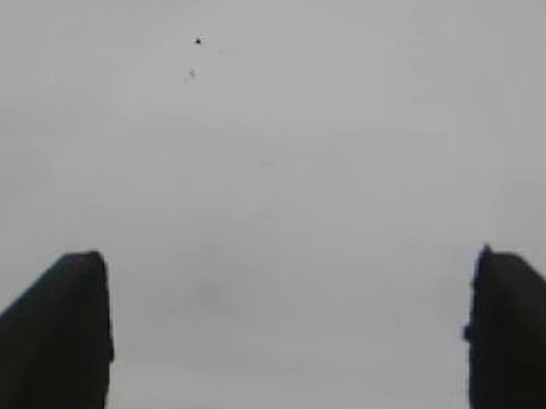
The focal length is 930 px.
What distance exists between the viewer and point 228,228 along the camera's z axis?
1.285ft

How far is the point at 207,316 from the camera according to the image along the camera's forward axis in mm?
373

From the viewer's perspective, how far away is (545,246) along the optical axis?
0.381 m

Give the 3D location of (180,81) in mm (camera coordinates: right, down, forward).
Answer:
(-44, -58, 434)

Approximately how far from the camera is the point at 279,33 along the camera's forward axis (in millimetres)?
447

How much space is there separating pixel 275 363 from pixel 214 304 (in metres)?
0.035

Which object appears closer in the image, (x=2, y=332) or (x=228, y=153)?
(x=2, y=332)

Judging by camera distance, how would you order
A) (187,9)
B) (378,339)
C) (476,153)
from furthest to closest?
(187,9)
(476,153)
(378,339)

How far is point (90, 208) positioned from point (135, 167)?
0.088 feet

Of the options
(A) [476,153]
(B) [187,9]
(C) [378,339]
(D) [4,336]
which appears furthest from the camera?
(B) [187,9]

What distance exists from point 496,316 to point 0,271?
30.9 centimetres

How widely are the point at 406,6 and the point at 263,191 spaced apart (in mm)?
128

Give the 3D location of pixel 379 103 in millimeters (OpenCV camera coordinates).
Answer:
(49, -46, 422)

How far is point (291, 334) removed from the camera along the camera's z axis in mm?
367

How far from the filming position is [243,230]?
1.284ft

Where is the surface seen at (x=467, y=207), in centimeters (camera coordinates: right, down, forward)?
(8.2, 0.1, 39.2)

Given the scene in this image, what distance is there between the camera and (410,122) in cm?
41.6

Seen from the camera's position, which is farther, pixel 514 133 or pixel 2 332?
pixel 514 133

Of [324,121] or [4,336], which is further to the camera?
[324,121]

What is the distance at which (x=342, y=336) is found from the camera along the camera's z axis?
0.366 m

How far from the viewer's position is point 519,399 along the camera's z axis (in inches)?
4.16

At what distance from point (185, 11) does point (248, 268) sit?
14.7cm

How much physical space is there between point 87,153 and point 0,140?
0.040 metres
